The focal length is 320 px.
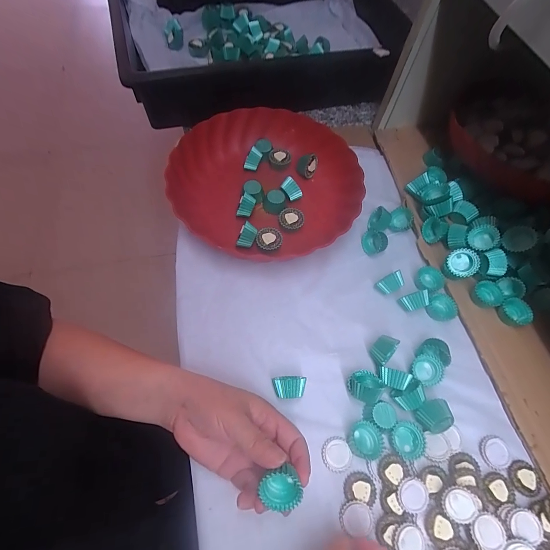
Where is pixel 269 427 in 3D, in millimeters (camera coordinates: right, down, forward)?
(-5, 133, 282)

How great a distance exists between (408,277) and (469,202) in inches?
5.27

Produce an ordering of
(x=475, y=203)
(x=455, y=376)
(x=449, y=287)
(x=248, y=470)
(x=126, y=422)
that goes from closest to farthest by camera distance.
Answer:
1. (x=248, y=470)
2. (x=126, y=422)
3. (x=455, y=376)
4. (x=449, y=287)
5. (x=475, y=203)

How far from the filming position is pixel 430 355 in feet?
1.12

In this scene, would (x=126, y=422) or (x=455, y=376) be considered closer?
(x=126, y=422)

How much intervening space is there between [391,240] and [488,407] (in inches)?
8.54

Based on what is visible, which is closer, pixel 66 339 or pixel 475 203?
pixel 66 339

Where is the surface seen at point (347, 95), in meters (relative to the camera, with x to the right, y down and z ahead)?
(0.118, -0.291, 0.523)

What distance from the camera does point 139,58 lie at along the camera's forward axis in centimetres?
65.6

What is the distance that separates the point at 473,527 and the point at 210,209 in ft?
1.45

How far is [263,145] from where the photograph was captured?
1.555 ft

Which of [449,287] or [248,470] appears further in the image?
[449,287]

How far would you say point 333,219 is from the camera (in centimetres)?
42.2

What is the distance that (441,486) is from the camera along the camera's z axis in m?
0.29

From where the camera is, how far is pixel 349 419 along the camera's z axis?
32.1 centimetres

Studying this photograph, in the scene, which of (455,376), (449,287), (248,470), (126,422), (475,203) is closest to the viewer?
(248,470)

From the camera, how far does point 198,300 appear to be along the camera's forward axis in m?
0.38

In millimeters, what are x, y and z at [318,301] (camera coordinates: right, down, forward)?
(51, 32, 376)

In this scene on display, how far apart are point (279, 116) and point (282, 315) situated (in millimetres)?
303

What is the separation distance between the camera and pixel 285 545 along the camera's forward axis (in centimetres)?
27.2

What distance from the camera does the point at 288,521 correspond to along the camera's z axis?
0.921ft

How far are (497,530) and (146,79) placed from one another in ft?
2.09

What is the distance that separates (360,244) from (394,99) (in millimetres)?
230
